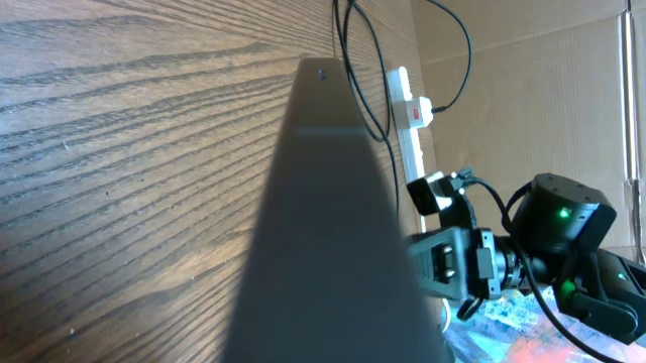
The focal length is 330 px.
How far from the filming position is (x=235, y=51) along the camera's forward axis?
0.218m

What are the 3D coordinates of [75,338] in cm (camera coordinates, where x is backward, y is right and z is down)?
(-11.9, -9.1, 5.7)

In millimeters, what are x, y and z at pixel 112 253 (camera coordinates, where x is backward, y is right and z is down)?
(-134, -87, 30)

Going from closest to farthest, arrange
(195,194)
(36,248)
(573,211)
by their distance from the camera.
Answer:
(36,248)
(195,194)
(573,211)

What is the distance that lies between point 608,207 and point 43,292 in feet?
1.333

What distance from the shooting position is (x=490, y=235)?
0.997ft

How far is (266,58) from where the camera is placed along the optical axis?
249 millimetres

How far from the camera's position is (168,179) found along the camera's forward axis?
0.162m

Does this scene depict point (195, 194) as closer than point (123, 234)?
No

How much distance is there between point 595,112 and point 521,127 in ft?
0.501

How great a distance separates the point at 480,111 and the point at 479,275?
69.2 centimetres

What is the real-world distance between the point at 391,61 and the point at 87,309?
583 mm

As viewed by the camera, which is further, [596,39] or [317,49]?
[596,39]

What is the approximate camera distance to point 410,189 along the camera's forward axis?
0.368 m

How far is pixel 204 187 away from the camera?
181mm

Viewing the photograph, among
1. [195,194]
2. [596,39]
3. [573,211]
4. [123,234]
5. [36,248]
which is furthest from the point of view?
[596,39]

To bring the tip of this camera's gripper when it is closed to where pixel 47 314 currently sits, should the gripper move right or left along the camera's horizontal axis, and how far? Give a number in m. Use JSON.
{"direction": "left", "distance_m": 0.095}

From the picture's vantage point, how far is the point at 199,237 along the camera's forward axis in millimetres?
175

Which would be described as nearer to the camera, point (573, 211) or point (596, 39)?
point (573, 211)

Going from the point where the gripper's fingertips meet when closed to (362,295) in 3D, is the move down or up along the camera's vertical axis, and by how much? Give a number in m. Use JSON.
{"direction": "up", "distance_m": 0.018}

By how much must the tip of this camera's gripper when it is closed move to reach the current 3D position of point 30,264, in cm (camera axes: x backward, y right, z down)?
(-1.5, -9.9, -0.5)

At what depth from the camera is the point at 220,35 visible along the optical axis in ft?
0.678

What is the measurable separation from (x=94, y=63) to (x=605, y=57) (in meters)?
0.971

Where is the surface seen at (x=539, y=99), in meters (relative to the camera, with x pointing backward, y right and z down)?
(-0.804, 0.534, -0.205)

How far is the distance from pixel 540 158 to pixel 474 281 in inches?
27.57

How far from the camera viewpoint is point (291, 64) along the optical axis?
28.1 cm

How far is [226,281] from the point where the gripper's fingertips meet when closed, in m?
0.110
